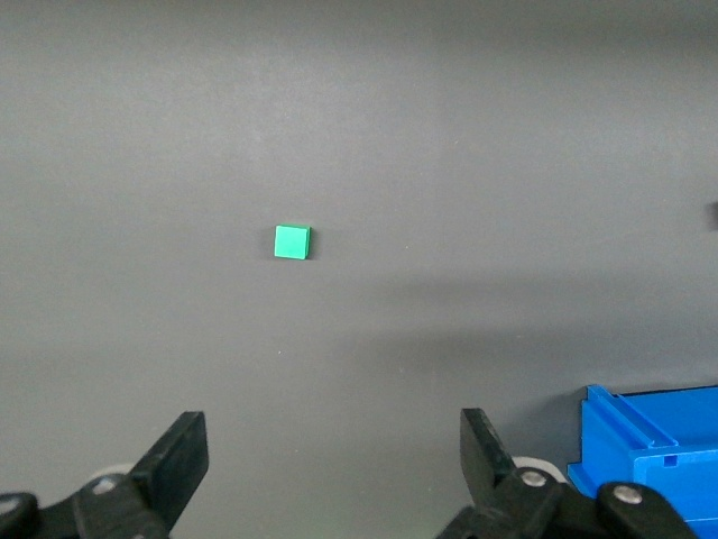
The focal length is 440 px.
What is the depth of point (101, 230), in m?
0.532
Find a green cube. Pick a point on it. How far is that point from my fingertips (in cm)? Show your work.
Where the fingertips would meet: pixel (335, 438), depth ≈ 16.4 cm
Green cube: pixel (293, 236), depth ≈ 51.6 cm
Forward = object depth − fingertip depth = 51.6 − 16.4 = 35.2 cm
Right of the fingertips ≈ -7.2 cm
Down from the fingertips ≈ -10.7 cm
Distance = √(forward² + right² + down²) = √(35.2² + (-7.2)² + (-10.7)²) = 37.5 cm
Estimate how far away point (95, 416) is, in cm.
58.1
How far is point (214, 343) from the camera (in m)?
0.561
